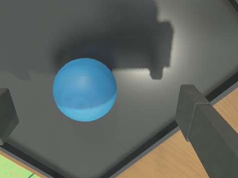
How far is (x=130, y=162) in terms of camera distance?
0.170m

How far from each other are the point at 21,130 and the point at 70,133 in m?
0.045

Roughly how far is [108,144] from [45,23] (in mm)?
117

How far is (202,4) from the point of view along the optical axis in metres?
0.120

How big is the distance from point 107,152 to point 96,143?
0.014 meters

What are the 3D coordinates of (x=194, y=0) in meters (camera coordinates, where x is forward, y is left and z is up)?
(0.119, -0.049, 0.058)

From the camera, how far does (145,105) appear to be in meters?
0.152

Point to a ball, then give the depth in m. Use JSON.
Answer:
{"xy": [85, 89], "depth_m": 0.100}

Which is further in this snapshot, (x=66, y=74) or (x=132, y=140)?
(x=132, y=140)

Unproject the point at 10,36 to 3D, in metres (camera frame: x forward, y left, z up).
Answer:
(0.126, 0.079, 0.038)

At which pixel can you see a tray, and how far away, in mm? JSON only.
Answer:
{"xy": [113, 37], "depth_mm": 128}

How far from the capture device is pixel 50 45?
130mm

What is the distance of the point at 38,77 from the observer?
0.140 meters

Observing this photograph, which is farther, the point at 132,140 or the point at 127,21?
the point at 132,140

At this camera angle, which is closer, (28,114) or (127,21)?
(127,21)

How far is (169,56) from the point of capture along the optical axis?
134mm

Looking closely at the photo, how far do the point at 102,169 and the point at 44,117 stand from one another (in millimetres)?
81

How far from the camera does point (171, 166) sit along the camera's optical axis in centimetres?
18.7

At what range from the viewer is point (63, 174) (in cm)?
18.7
